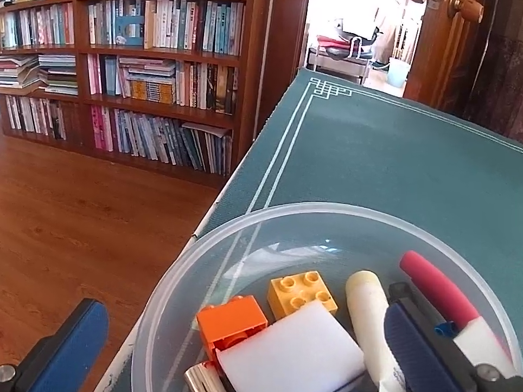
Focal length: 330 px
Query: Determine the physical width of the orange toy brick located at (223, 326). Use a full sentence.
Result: The physical width of the orange toy brick located at (223, 326) comes out to 2.2 cm.
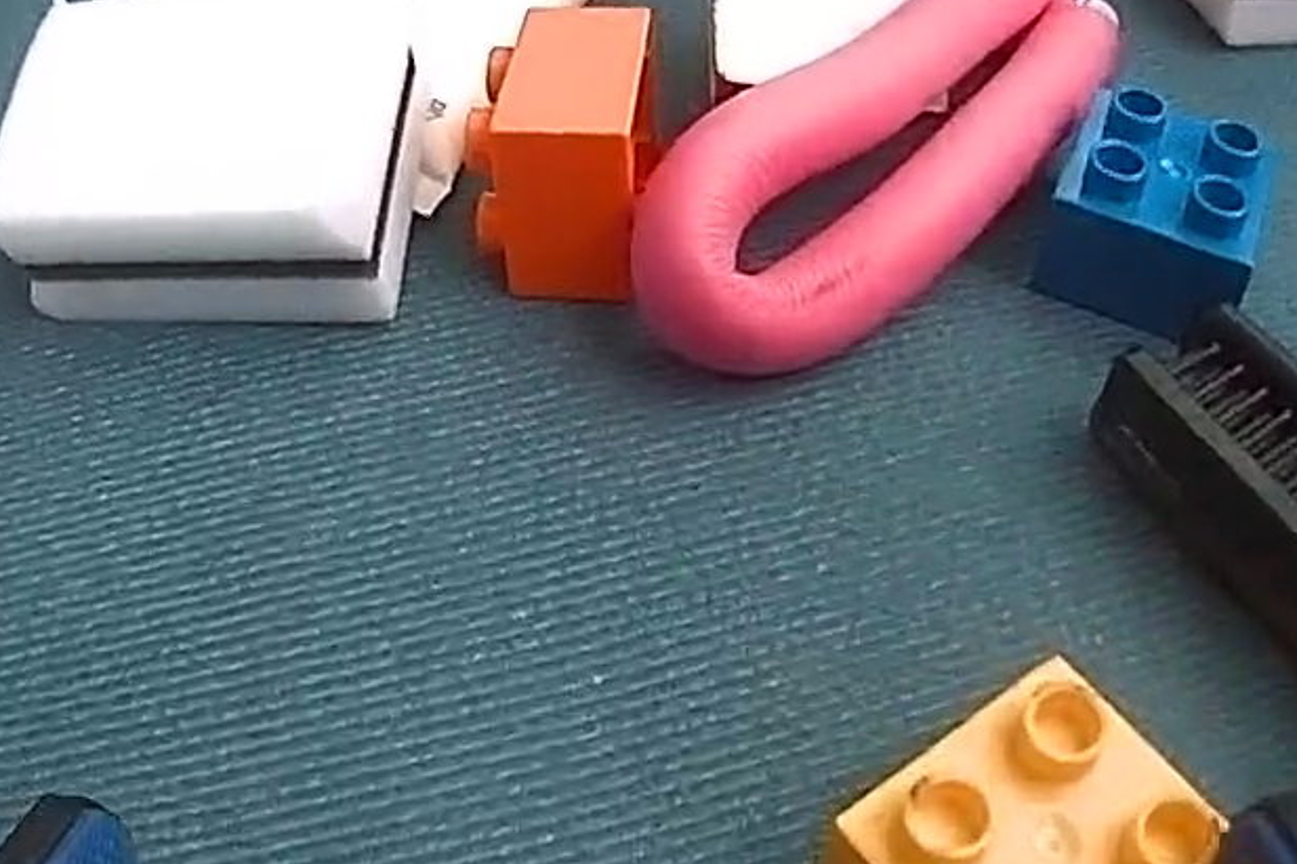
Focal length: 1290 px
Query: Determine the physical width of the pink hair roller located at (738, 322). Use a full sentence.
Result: The physical width of the pink hair roller located at (738, 322) comes out to 3.5 cm.
